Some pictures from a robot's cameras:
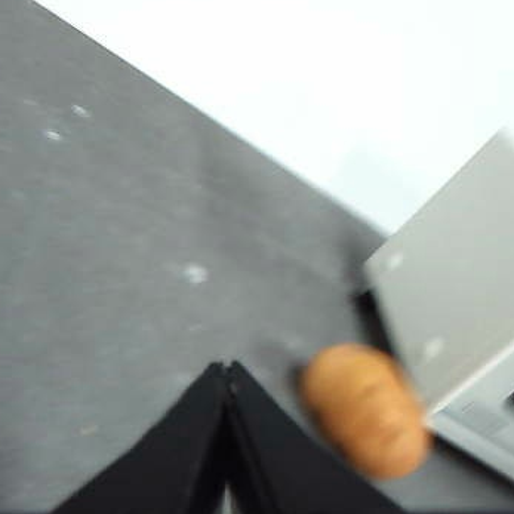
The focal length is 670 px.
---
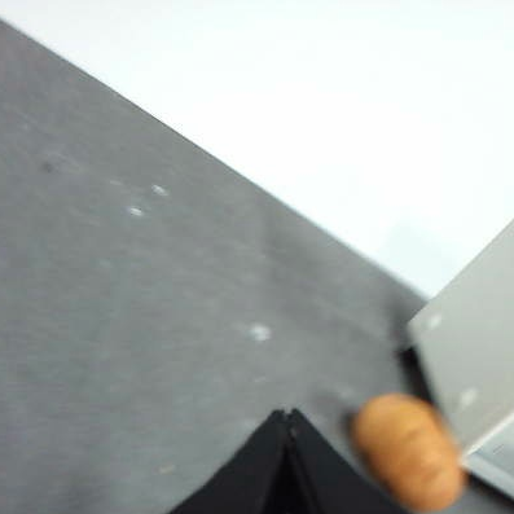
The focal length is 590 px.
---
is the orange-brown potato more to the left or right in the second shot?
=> right
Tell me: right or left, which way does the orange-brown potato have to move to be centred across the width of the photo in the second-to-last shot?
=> left
